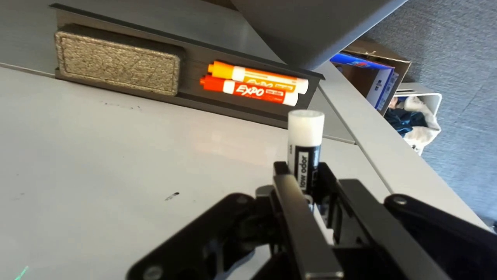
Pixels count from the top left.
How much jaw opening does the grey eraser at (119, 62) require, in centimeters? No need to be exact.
Somewhere near 6 centimeters.

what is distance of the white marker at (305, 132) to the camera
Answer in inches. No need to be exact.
It's about 6 inches away.

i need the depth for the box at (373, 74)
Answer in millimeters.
Roughly 1119 millimeters.

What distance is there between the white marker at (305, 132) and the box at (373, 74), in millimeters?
1108 millimeters

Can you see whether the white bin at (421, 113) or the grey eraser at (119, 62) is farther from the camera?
The white bin, it's more distant.

